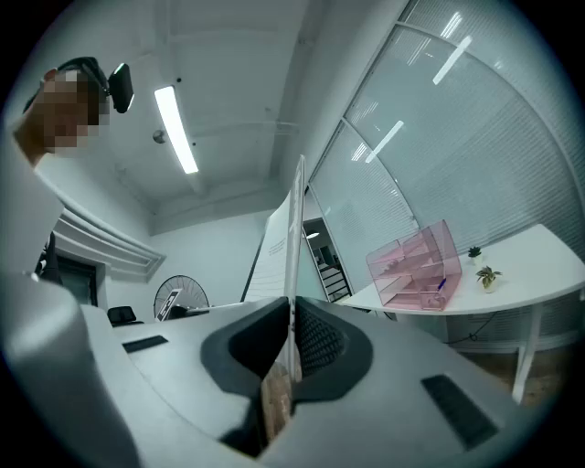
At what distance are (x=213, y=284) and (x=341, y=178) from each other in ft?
8.34

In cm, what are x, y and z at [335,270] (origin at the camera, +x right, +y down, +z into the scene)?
(101.9, 93.7, 317.7)

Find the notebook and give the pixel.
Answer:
[281, 246]

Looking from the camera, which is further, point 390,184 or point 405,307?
point 390,184

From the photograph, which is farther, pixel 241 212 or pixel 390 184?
pixel 241 212

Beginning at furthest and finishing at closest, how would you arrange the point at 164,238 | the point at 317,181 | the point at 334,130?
the point at 164,238 > the point at 317,181 > the point at 334,130

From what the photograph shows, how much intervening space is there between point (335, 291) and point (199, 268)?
2.66 metres

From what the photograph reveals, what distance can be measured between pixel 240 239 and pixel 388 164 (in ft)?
7.94

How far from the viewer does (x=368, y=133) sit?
95.8cm

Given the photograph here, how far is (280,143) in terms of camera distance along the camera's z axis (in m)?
2.25

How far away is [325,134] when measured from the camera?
4.613ft

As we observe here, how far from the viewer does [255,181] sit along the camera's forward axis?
2.93 meters

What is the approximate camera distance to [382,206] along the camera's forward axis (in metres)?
1.06

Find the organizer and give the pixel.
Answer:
(416, 266)

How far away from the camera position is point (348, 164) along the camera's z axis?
128.8 centimetres

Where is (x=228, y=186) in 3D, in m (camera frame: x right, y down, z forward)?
(-1.405, -0.952, 2.729)

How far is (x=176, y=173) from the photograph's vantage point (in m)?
1.91

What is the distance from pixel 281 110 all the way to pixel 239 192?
5.748 ft

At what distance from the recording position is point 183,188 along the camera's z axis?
2264mm
